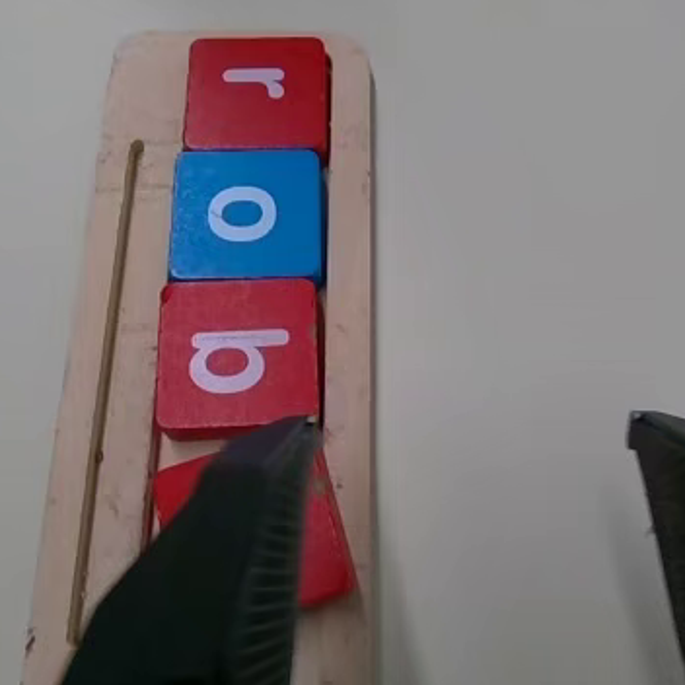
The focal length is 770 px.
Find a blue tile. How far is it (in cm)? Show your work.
Position in the image: (248, 222)
Edges: (174, 216), (322, 216)
Size in the image = 322 - 174 = 148 px
Physical size ≈ 3.0 cm
Distance = focal length × physical size / size in the image = 770 × 3.0 / 148 = 15.6 cm
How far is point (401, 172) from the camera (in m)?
0.171
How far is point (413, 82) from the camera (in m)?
0.180
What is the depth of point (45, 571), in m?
0.131
